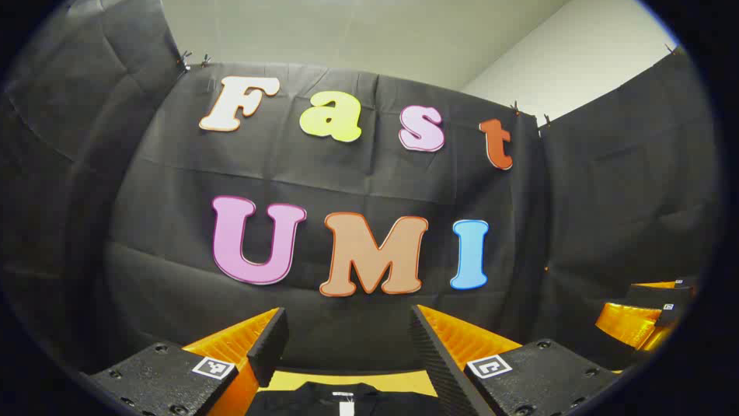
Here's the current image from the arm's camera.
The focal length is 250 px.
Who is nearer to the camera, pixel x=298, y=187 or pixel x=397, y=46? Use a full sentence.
Of the two, pixel x=298, y=187 and pixel x=397, y=46, the one nearest the camera is pixel x=298, y=187.

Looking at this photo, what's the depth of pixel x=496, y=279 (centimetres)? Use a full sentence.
The estimated depth of pixel x=496, y=279 from the camera is 70.5 cm.

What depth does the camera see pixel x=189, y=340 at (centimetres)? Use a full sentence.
In this image, the depth of pixel x=189, y=340 is roughly 49.6 cm.

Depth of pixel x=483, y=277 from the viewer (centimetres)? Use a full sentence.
The image puts pixel x=483, y=277 at a depth of 72.1 cm.

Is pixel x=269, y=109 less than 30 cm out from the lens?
no

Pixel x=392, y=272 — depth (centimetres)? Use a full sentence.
From the viewpoint of this photo, pixel x=392, y=272 is 70.0 cm away.

